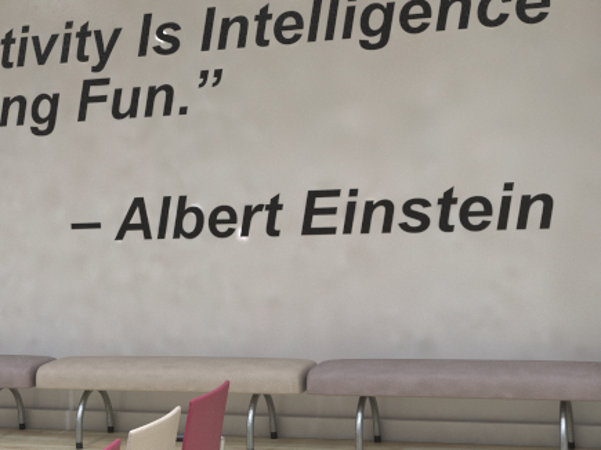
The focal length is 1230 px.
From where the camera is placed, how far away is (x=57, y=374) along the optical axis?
26.3ft

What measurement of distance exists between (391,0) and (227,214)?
178cm

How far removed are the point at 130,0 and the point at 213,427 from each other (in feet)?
13.6

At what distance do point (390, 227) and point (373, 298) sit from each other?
0.48 meters

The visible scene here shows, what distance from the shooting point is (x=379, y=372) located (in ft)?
24.4

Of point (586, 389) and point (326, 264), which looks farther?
point (326, 264)

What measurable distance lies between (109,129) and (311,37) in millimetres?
1565

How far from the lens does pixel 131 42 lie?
833 centimetres

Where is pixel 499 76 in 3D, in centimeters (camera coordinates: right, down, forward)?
(122, -92, 767)

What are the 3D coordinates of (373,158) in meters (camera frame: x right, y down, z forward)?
(0.47, -0.43, 7.92)

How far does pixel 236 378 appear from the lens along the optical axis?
7.66 metres

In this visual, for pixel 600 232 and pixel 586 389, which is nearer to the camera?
pixel 586 389

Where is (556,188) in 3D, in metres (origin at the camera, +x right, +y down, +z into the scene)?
(1.55, -0.23, 7.63)

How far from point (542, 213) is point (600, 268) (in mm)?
467

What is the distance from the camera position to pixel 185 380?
7.75 meters

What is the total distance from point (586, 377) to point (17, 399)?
388 cm

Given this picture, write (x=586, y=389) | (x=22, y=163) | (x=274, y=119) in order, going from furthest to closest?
1. (x=22, y=163)
2. (x=274, y=119)
3. (x=586, y=389)

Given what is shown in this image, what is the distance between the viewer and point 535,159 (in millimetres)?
7646

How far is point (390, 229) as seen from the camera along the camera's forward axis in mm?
7921

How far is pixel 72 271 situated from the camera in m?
8.56

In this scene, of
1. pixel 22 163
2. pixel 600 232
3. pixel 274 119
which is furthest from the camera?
pixel 22 163

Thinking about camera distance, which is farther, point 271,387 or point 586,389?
point 271,387

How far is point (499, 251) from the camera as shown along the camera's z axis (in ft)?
25.4
